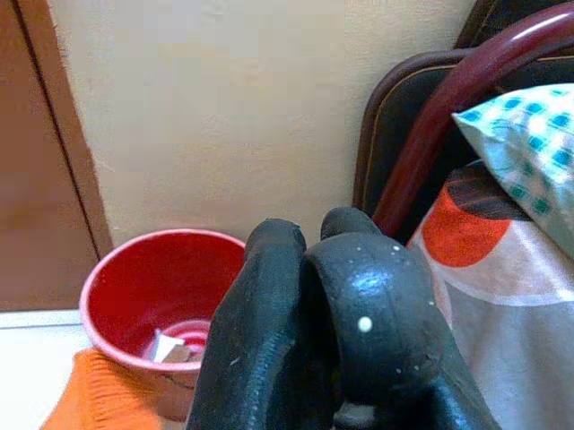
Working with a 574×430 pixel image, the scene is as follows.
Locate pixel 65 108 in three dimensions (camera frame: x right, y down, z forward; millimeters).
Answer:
(-307, -138, 503)

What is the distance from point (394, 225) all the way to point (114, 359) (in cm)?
44.2

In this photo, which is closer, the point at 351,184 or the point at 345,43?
the point at 345,43

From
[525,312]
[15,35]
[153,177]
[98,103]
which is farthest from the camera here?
[153,177]

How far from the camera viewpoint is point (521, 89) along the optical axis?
426mm

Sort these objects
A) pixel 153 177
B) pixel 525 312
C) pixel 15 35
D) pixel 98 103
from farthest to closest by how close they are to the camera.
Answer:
pixel 153 177, pixel 98 103, pixel 15 35, pixel 525 312

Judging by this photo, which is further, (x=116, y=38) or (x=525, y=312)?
(x=116, y=38)

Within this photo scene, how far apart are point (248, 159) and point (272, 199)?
9.5 cm

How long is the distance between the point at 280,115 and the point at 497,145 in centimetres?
28.9

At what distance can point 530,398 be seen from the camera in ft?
1.123

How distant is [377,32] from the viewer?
48.4cm

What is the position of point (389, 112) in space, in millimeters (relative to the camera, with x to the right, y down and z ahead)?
(141, -134, 505)

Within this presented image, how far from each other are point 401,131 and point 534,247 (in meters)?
0.234

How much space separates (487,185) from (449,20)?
0.237m

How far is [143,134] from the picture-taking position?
54.1 cm

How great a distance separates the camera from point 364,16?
46.9 centimetres

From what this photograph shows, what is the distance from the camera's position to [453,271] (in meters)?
0.438

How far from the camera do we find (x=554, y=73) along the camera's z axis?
0.425 metres

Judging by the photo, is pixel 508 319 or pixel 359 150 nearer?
pixel 508 319

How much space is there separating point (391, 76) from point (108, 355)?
0.542 meters

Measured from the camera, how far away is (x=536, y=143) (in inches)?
14.05

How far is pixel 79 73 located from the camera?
1.554 ft

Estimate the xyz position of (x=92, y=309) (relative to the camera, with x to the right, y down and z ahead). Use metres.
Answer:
(-0.296, 0.153, 0.553)
